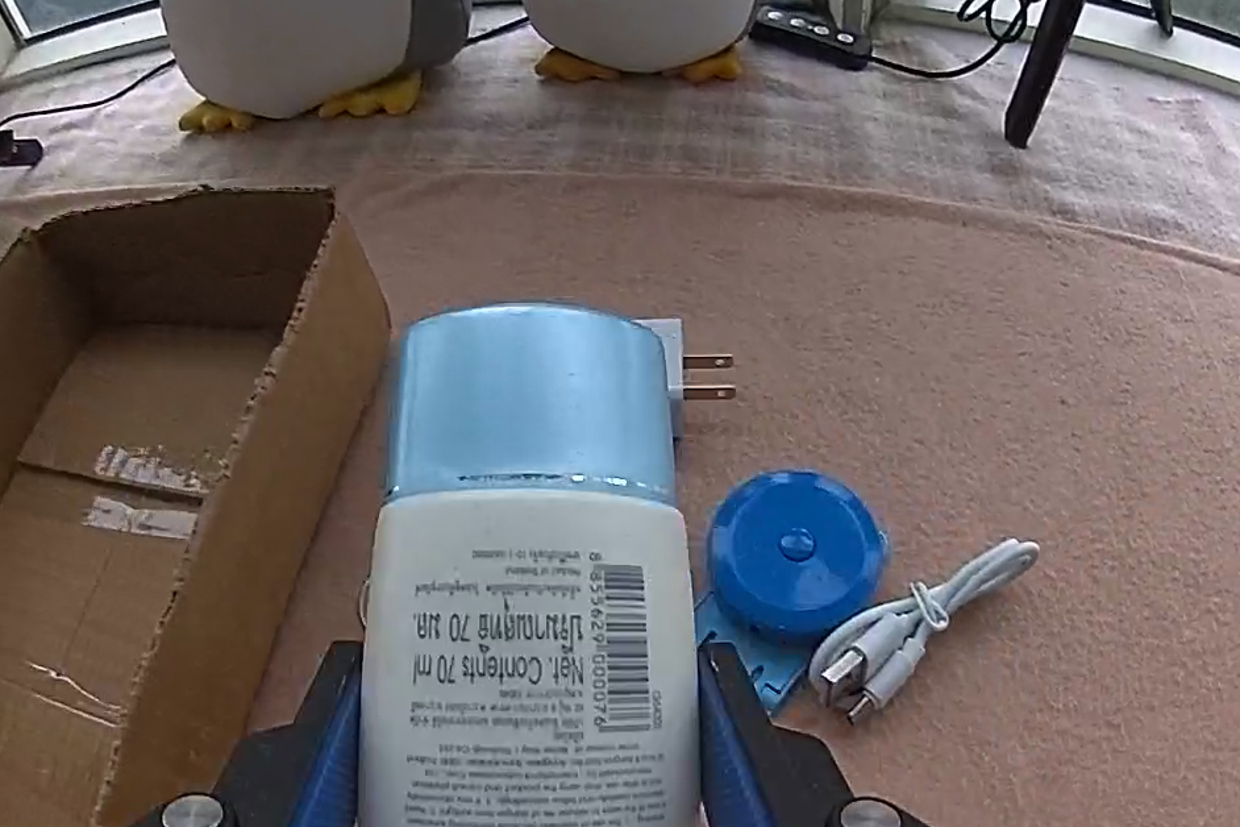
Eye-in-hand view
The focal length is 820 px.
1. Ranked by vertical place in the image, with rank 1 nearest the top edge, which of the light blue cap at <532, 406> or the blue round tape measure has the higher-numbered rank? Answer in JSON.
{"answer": "the blue round tape measure"}
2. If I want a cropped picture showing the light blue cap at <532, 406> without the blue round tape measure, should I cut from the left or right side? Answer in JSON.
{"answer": "right"}
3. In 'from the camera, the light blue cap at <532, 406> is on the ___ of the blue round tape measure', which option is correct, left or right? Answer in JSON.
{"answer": "left"}
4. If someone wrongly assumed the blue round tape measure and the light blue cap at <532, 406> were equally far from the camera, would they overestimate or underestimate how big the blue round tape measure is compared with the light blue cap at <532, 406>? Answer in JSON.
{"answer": "underestimate"}
